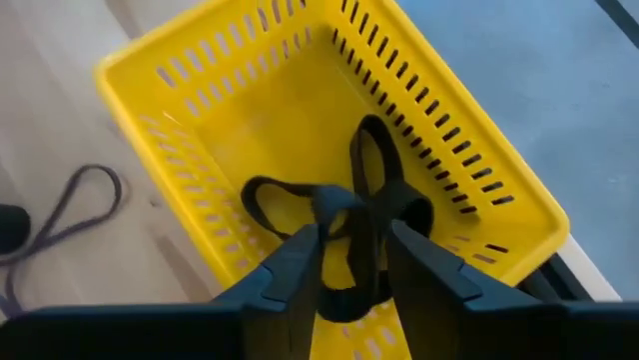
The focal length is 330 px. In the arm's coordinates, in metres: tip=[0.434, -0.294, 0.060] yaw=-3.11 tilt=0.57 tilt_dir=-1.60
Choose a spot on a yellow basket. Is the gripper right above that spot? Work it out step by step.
Yellow basket: pixel (243, 90)
Where the gripper would land: (346, 238)
Error right in the picture ~ -0.053 m
Error up in the picture ~ 0.077 m
Picture right, in the arm's axes = (cos(yaw), sin(yaw)) = (cos(-3.11), sin(-3.11)) = (-1.000, -0.032)
Picture up, in the arm's axes = (-sin(yaw), cos(yaw)) = (0.032, -1.000)
Move = error right * picture right + error up * picture up = -0.053 * (-1.000, -0.032) + 0.077 * (0.032, -1.000) = (0.055, -0.075) m
New position = tip + move = (0.434, -0.294) + (0.055, -0.075) = (0.489, -0.369) m
Distance to move = sqrt(0.055**2 + (-0.075)**2) = 0.093 m
Lined up (within 0.02 m)? 0.093 >= 0.02, so no
